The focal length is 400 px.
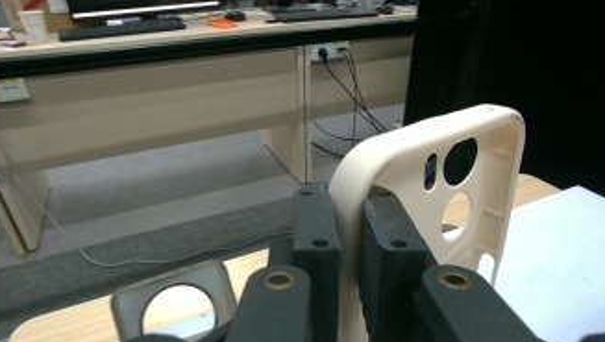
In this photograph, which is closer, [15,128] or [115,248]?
[15,128]

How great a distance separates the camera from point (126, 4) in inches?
67.09

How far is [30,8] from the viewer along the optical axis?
5.086 feet

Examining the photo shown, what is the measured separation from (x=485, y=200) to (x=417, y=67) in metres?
1.400

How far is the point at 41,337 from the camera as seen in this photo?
1.424 ft

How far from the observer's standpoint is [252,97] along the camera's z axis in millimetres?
1700

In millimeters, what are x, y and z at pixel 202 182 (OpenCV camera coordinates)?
(-509, 58, 2059)

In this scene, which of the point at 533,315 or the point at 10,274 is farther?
the point at 10,274

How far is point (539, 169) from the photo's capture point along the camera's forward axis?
1.312 metres

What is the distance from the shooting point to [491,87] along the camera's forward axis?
1423mm

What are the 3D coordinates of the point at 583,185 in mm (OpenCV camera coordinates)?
(839, 44, 1176)

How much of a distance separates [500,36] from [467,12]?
0.454 feet

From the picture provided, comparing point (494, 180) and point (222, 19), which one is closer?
point (494, 180)

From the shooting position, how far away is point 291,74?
1714mm

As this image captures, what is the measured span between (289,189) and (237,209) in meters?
0.281

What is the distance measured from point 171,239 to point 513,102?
4.559ft

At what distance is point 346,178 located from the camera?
103 mm
